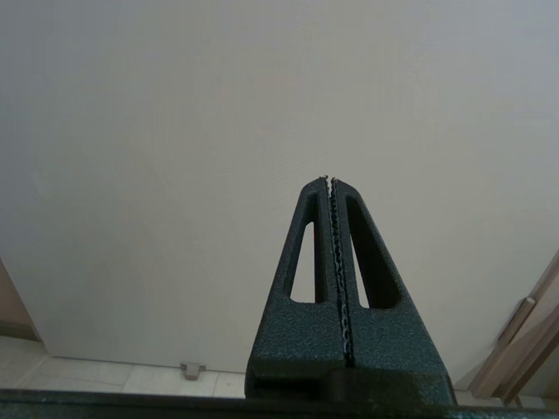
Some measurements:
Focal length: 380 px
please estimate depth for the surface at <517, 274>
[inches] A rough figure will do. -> 22 inches, roughly.
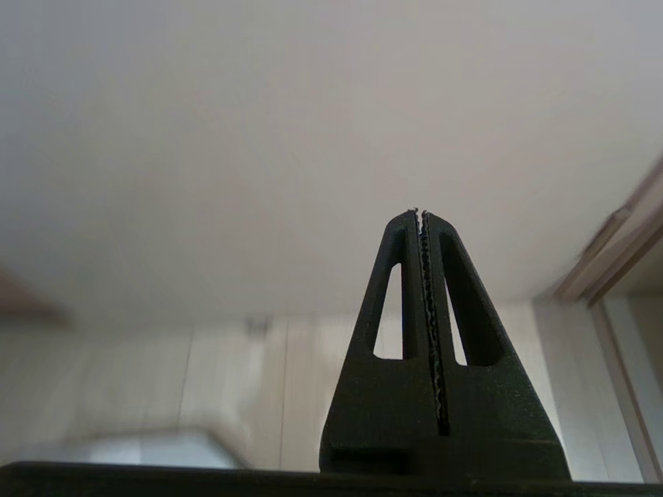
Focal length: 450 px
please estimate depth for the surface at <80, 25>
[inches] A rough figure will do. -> 15 inches, roughly.
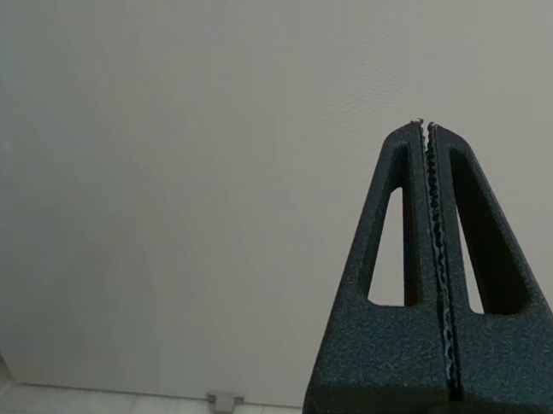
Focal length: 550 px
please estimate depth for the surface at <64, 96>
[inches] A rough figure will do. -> 22 inches, roughly.
